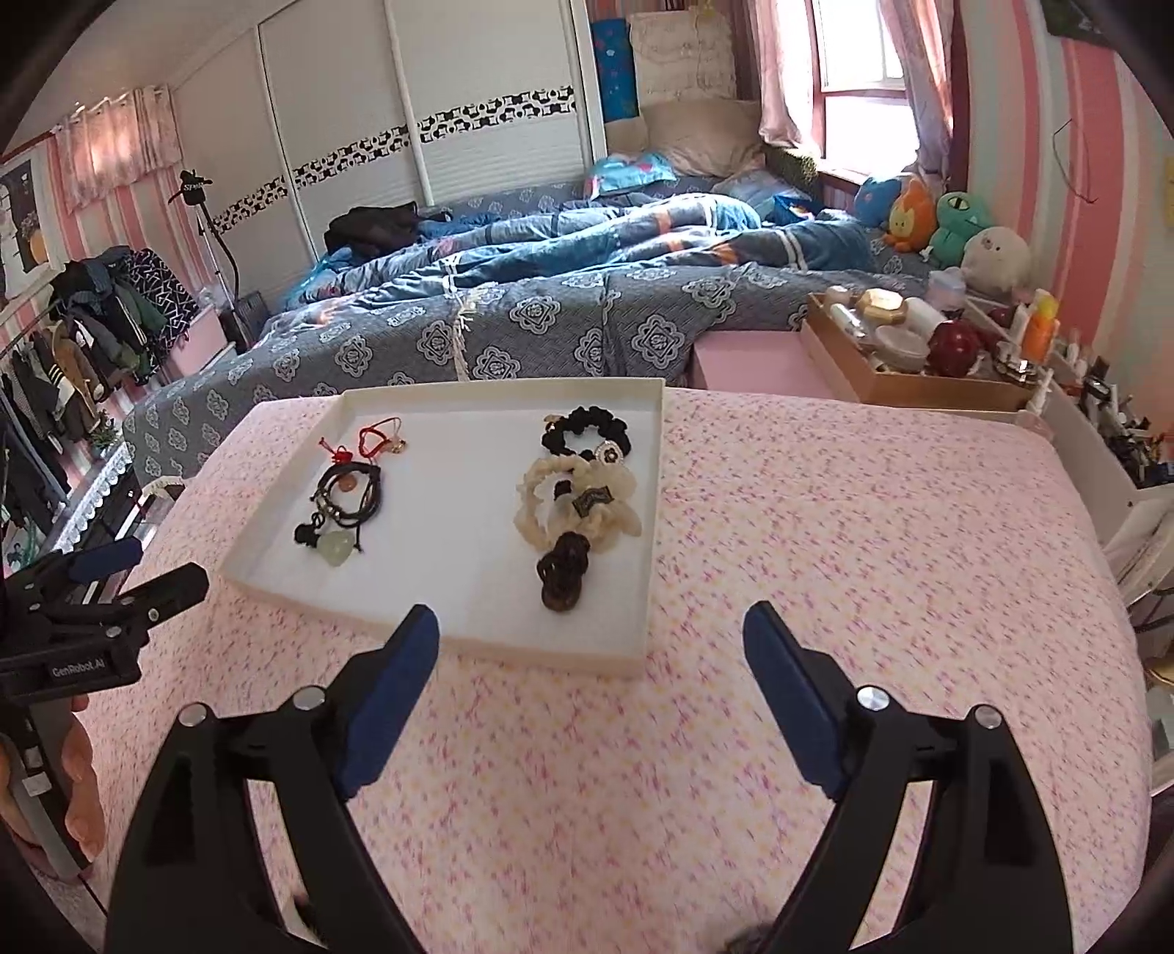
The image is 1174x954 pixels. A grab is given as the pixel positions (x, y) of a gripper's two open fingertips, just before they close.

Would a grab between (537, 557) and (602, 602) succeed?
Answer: Yes

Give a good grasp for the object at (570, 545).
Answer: [[514, 561], [622, 598]]

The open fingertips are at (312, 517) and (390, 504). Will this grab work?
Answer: Yes

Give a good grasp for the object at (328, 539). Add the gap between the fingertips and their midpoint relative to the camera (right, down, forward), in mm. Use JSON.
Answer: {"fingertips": [[310, 506], [393, 493]], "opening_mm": 89, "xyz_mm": [-204, 16, 347]}

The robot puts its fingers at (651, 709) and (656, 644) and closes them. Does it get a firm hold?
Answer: No

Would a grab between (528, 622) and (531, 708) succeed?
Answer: Yes

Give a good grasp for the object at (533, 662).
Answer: [[535, 685], [543, 645]]

